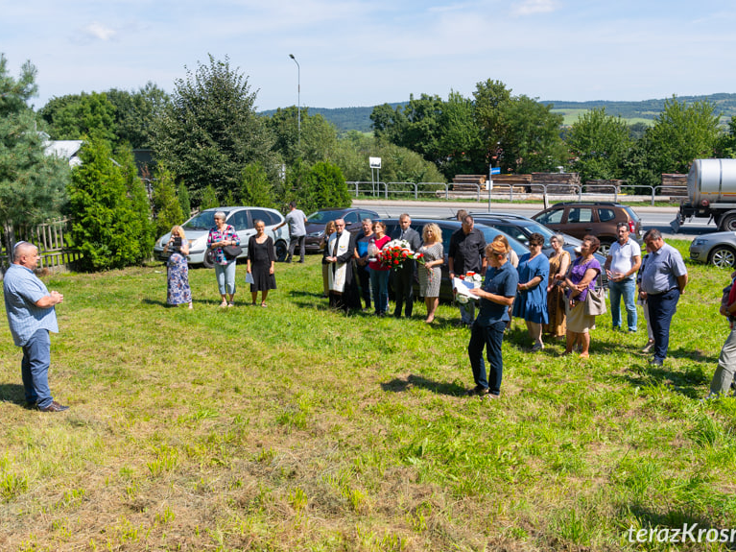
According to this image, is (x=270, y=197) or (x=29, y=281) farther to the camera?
(x=270, y=197)

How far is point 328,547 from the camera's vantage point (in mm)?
4087

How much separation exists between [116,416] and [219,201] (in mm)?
20572

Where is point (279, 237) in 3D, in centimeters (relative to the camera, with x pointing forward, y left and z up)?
(1786, 269, 117)

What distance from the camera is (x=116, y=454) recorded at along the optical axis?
5.39m

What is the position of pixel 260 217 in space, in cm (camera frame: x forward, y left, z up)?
(1777, 326, 177)

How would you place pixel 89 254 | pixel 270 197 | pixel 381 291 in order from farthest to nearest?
pixel 270 197, pixel 89 254, pixel 381 291

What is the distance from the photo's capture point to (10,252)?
14450 millimetres

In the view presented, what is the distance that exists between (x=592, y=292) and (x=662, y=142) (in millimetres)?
42429

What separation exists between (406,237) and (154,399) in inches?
196

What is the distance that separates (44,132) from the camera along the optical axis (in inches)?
584

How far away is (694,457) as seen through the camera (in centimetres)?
512

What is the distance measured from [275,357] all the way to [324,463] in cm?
321

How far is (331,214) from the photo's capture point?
64.2 feet

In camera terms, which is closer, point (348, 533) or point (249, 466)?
point (348, 533)

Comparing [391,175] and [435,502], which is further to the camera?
[391,175]

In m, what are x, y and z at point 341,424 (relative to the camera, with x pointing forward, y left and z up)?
(6.02, 0.28, -1.53)

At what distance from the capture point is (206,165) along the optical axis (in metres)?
25.3

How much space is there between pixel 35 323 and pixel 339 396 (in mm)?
3318

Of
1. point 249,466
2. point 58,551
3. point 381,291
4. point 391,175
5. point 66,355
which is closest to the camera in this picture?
point 58,551

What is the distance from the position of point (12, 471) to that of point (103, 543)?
1.45 m

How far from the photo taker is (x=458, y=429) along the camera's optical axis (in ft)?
19.0

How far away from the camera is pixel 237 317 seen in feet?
34.3
